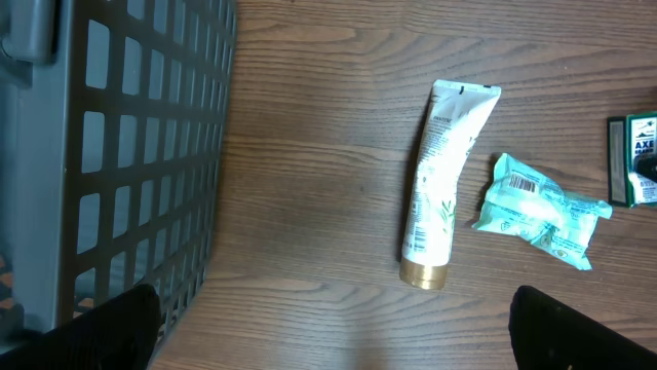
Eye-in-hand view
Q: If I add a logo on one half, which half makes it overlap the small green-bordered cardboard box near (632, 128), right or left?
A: Right
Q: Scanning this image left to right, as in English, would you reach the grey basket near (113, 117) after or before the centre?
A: Before
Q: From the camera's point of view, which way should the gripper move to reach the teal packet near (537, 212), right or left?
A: Right
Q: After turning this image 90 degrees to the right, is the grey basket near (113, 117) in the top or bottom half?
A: Top
